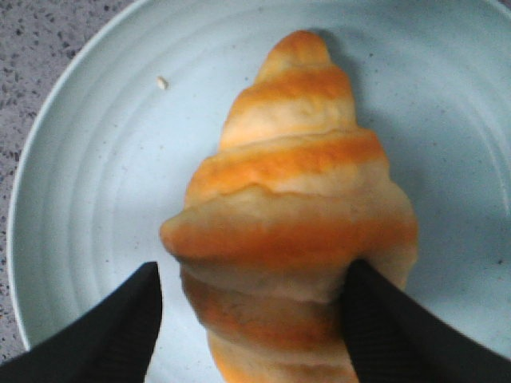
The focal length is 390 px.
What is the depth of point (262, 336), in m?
0.112
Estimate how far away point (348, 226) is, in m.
0.109
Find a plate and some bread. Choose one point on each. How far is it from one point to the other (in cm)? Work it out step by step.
Plate: pixel (117, 144), depth ~ 14.9 cm
Bread: pixel (295, 199), depth ~ 10.9 cm
Difference in the image plane ~ 6.7 cm
Depth difference = 14.9 - 10.9 = 4.0 cm
Total distance = sqrt(difference in the image plane**2 + depth difference**2) = sqrt(6.7**2 + 4.0**2) = 7.8 cm
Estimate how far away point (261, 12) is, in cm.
14.0
